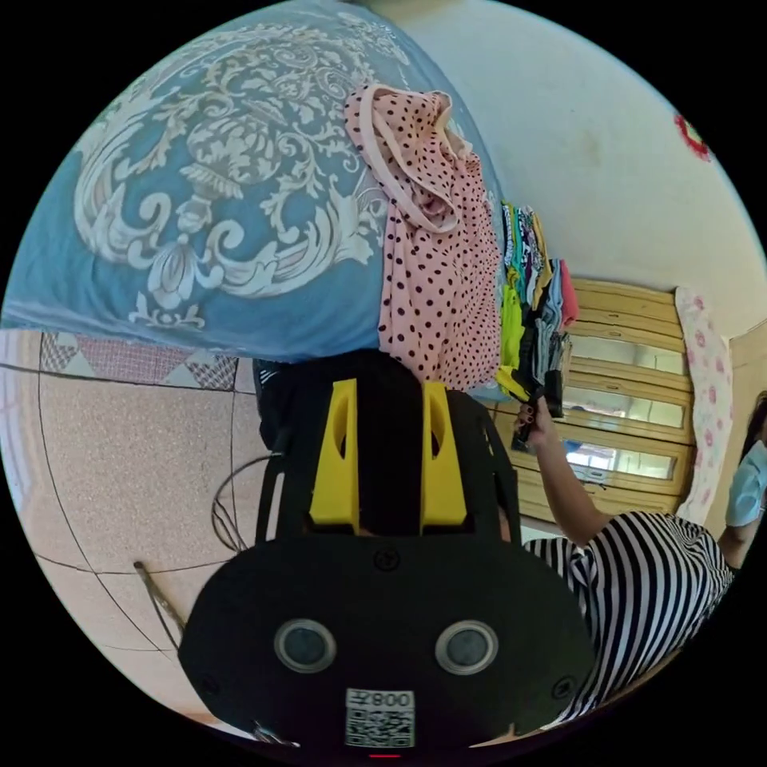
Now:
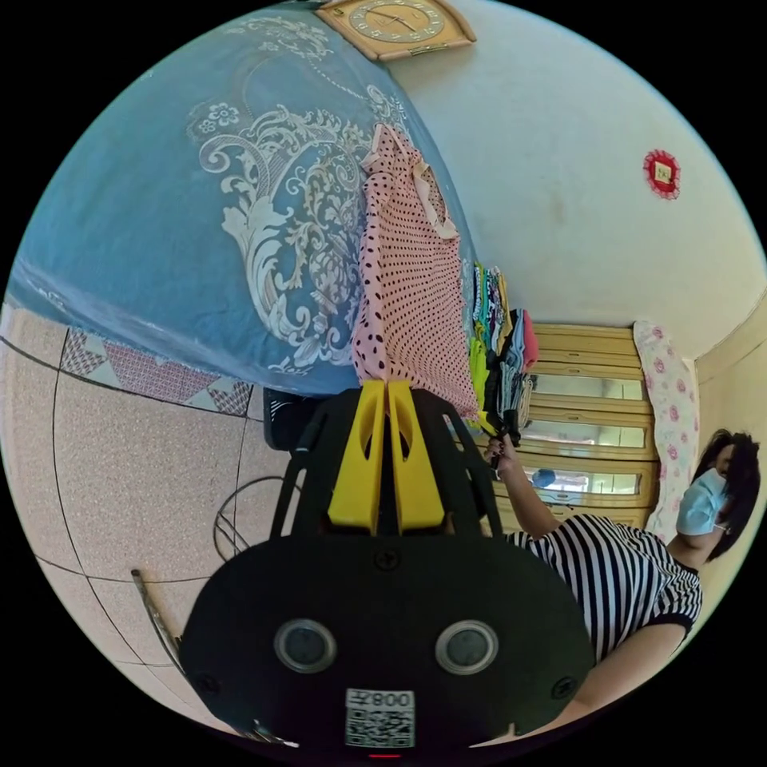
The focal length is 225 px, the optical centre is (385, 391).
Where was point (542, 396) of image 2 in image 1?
[578, 360]
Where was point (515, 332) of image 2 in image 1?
[552, 285]
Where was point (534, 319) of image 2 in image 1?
[571, 272]
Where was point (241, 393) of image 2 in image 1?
[225, 364]
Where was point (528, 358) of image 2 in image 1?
[567, 315]
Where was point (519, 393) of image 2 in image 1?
[558, 355]
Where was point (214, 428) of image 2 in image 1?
[198, 407]
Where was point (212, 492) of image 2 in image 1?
[205, 477]
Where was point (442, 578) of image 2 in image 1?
on the gripper
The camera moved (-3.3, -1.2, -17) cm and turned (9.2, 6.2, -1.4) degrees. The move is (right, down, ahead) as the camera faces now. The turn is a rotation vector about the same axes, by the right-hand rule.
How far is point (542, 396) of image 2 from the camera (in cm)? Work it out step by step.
Match in image 1: (578, 360)
Lens distortion: too large to triangulate
Depth ~ 155.9 cm
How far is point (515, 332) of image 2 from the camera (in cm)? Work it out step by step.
Match in image 1: (552, 285)
Lens distortion: too large to triangulate
Depth ~ 128.9 cm
